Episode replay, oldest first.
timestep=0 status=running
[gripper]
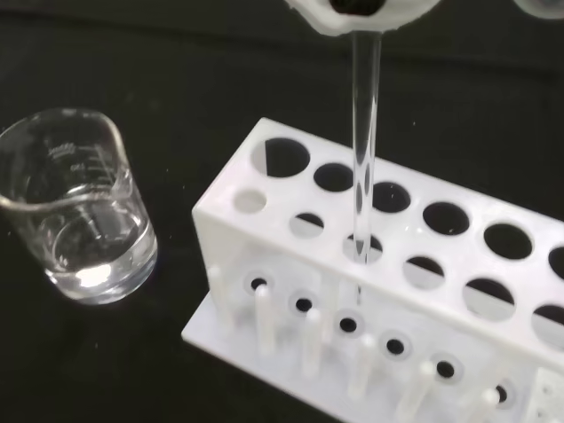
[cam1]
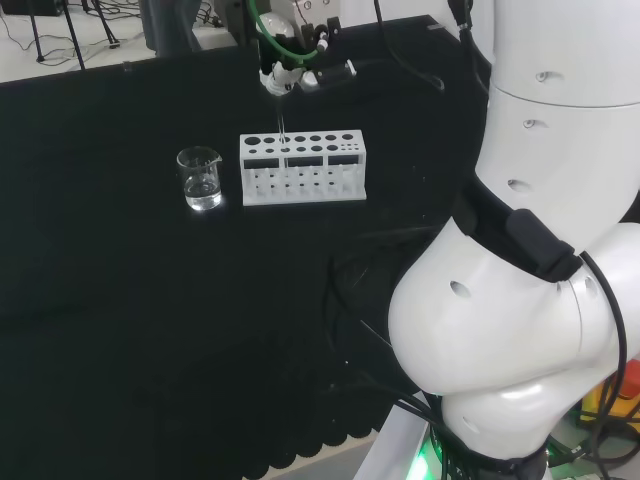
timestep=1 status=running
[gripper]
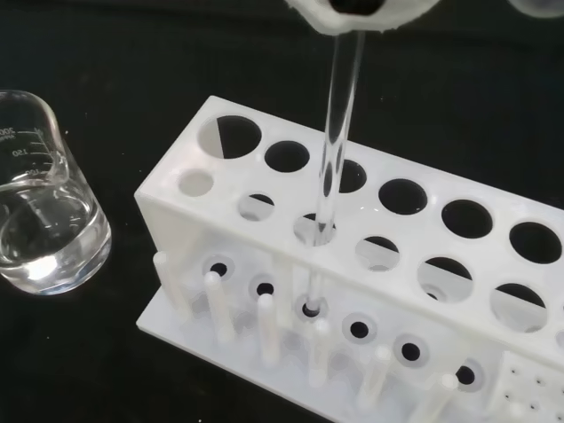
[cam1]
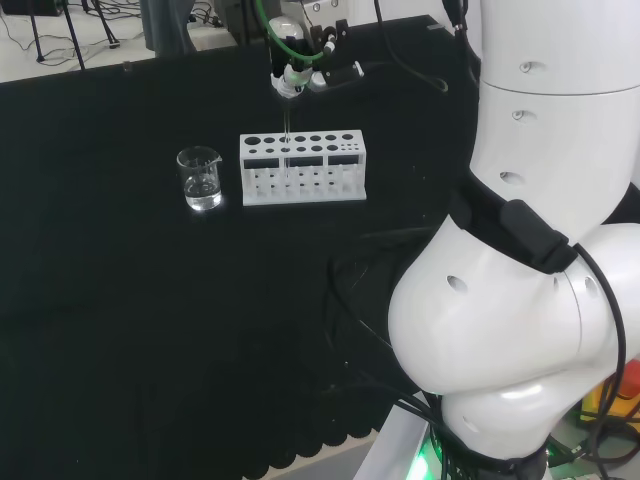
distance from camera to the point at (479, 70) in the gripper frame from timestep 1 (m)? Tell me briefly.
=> Somewhere near 0.419 m.
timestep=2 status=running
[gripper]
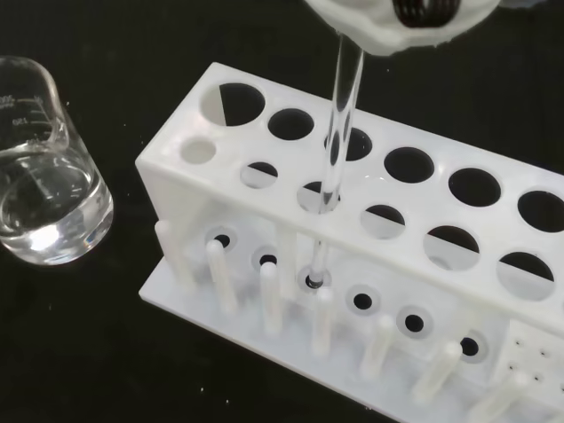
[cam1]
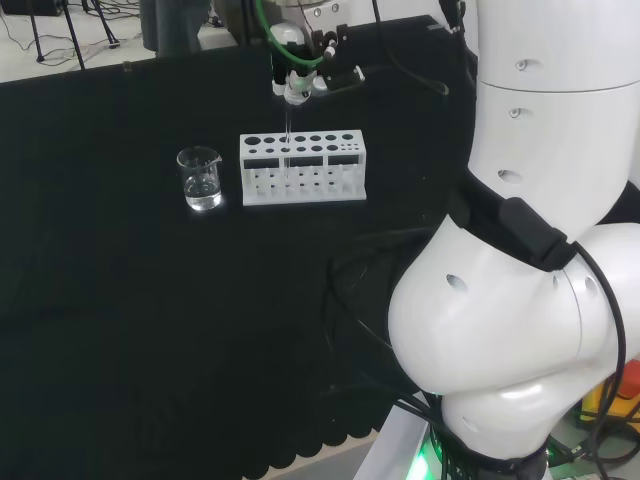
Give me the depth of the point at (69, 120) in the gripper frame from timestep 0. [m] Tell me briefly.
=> 0.295 m or so.
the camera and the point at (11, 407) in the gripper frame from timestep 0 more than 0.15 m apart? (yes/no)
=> Yes.
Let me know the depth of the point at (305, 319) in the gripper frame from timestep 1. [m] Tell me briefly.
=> Roughly 0.303 m from the viewpoint.
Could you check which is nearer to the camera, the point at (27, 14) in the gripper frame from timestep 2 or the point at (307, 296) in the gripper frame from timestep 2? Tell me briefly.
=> The point at (307, 296) in the gripper frame from timestep 2 is closest.
